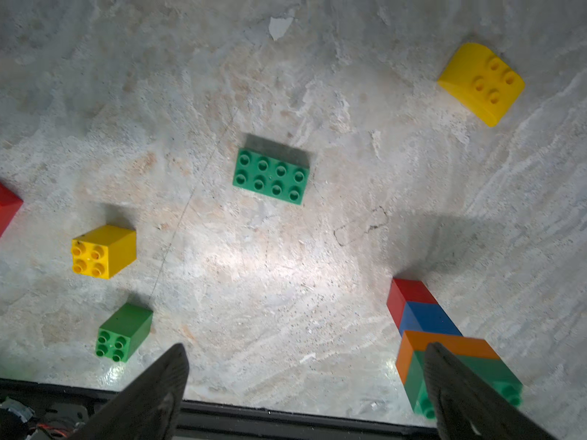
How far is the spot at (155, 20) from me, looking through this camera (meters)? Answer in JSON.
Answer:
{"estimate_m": 0.206}
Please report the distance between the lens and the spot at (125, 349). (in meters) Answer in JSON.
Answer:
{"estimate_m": 0.256}
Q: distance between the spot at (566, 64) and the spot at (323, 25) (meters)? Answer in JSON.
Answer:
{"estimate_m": 0.208}
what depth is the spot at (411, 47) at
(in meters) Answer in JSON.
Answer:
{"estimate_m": 0.202}
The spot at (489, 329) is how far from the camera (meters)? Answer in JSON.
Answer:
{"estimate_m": 0.276}
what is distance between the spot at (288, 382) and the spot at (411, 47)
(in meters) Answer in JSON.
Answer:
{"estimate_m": 0.355}
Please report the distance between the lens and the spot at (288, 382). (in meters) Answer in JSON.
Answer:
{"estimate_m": 0.310}
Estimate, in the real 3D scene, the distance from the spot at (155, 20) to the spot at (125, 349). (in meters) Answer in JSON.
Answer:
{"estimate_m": 0.285}
